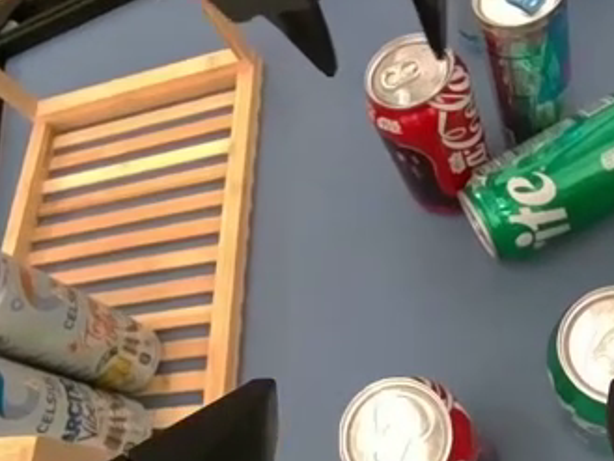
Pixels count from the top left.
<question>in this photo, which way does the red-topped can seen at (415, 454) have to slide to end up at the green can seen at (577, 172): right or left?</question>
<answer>right</answer>
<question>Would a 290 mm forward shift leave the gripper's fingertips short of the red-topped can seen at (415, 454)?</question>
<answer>no</answer>
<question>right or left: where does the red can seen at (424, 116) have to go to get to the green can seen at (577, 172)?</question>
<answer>right</answer>
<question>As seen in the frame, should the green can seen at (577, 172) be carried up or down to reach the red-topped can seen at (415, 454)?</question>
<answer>down</answer>
